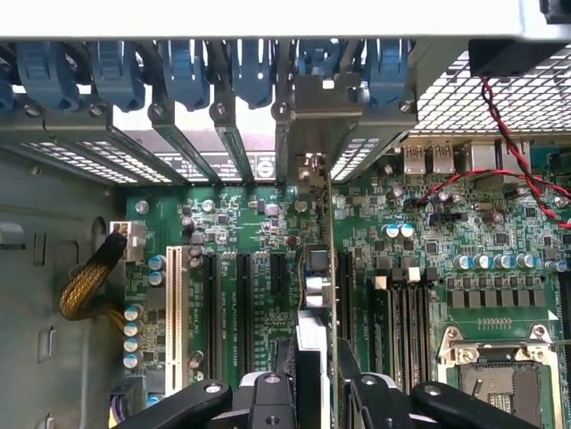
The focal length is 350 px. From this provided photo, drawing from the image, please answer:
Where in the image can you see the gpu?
(314, 273)

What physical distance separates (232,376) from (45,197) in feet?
0.469

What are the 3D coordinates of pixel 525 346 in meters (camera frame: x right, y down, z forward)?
(0.150, 0.079, 0.216)

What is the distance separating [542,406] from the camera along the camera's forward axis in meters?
0.217

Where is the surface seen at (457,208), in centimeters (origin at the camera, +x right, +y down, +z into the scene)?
(11.2, -0.6, 22.6)

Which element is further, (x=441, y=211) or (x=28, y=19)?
(x=441, y=211)

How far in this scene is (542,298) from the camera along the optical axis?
217 mm

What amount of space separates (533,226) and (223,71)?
0.222m

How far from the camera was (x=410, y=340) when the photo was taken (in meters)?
0.216

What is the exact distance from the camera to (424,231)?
225mm

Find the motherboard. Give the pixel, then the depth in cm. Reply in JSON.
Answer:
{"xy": [241, 223], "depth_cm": 22.3}

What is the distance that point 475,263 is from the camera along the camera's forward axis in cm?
22.0

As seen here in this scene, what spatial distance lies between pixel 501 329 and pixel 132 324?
0.753 ft

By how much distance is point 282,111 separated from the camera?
0.116 metres

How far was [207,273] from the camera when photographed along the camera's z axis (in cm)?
21.5

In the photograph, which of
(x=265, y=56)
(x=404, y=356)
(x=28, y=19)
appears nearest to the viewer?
(x=28, y=19)

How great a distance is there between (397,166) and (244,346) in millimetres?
146

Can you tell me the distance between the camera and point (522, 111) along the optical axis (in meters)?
0.161

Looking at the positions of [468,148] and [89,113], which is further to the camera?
[468,148]
